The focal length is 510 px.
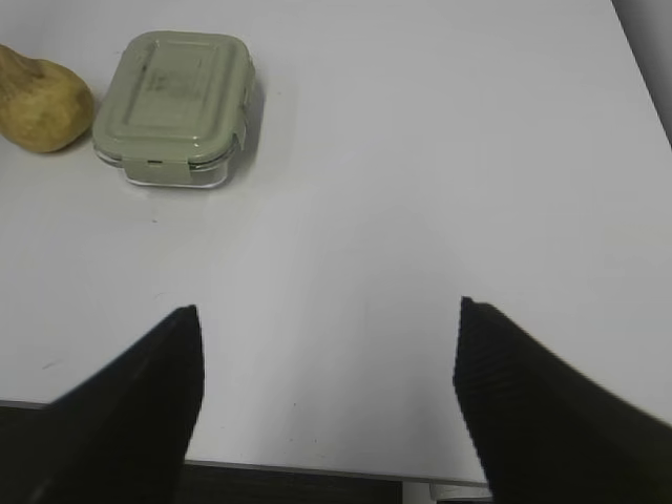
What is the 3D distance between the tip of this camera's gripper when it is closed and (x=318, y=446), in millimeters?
220

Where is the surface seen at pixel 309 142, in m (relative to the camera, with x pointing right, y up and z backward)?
(-0.026, 0.080, -0.451)

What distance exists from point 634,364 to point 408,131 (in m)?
0.25

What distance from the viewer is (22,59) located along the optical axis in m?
0.39

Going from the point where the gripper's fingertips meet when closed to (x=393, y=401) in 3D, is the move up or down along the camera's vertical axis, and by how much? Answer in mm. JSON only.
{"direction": "down", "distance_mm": 82}

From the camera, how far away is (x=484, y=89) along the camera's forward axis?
496mm

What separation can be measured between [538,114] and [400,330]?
0.26m

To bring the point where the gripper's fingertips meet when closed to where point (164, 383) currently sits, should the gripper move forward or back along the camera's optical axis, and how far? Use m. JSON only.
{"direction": "back", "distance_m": 0.027}

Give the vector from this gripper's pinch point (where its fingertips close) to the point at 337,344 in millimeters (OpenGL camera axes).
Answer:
(1, -51, -229)

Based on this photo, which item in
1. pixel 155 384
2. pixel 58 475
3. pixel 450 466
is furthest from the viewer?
pixel 450 466

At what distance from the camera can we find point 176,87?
39.5 cm

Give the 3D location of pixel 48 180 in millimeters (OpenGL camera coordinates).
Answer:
(-232, 42, -415)

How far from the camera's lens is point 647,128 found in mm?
475

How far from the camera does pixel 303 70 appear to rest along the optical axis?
501 mm

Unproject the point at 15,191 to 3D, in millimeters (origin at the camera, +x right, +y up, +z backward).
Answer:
(-254, 33, -408)

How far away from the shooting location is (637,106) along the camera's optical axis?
1.610 feet

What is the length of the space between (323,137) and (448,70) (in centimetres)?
15.3

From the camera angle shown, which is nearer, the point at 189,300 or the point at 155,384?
the point at 155,384

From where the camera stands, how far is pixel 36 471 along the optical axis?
6.1 centimetres

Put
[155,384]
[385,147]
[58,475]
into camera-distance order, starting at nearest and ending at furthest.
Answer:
1. [58,475]
2. [155,384]
3. [385,147]

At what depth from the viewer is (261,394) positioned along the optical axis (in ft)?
1.08

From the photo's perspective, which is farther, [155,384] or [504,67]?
[504,67]

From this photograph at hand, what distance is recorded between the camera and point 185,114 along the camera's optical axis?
1.246ft

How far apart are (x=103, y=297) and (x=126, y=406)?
1.026 ft

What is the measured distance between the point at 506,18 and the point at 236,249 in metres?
0.39

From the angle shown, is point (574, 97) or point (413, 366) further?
point (574, 97)

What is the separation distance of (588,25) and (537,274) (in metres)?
0.33
